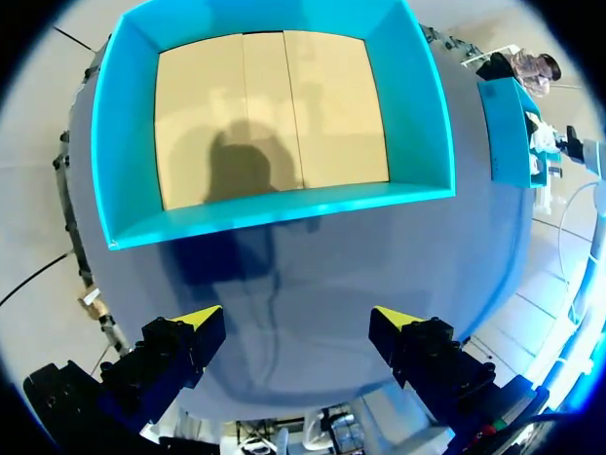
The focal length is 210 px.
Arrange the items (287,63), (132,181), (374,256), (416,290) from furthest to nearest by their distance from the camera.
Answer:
(416,290), (374,256), (287,63), (132,181)

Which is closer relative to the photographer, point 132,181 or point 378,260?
point 132,181

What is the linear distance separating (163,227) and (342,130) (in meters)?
0.270

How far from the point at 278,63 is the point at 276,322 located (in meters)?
0.434

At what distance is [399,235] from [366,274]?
3.74 inches

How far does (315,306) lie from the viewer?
0.351 meters

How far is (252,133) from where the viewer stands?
0.855 feet

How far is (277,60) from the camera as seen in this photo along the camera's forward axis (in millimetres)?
236

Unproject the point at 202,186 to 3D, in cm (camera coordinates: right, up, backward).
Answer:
(-14.3, 5.9, -26.4)

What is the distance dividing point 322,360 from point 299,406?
0.805 ft

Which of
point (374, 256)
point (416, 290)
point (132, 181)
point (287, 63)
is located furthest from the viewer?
point (416, 290)

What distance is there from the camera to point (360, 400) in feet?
2.361

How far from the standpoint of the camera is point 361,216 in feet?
1.071

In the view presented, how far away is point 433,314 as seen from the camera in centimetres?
44.4

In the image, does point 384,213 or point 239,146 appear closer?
point 239,146

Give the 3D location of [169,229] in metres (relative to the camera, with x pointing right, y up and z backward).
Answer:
(-0.111, -0.001, -0.145)

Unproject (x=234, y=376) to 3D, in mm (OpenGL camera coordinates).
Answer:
(-157, -342, -363)

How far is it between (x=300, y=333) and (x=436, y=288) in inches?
13.73

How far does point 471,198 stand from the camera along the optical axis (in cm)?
38.1

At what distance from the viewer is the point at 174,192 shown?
25.6cm

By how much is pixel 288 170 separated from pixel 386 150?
0.167m

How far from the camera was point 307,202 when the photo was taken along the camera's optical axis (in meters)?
0.181
